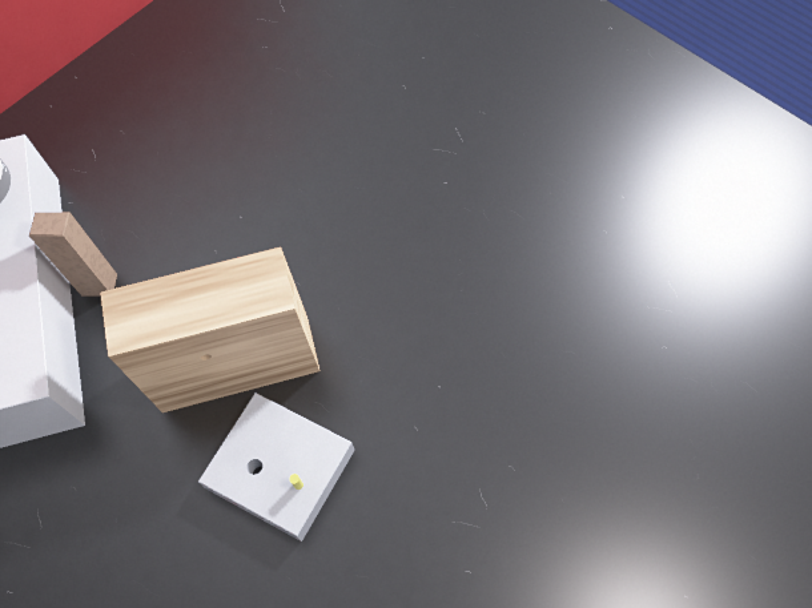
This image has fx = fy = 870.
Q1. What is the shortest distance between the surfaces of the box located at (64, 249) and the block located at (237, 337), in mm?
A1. 53

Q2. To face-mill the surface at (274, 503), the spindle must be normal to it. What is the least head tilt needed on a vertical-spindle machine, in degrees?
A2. 0

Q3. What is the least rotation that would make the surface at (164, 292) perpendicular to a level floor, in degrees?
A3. 90

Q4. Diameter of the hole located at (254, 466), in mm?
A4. 9

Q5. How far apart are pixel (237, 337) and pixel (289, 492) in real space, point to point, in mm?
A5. 93

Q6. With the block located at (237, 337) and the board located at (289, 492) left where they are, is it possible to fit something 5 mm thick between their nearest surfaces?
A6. yes

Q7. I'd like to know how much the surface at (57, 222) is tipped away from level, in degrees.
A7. 1

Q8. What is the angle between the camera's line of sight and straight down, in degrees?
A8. 26

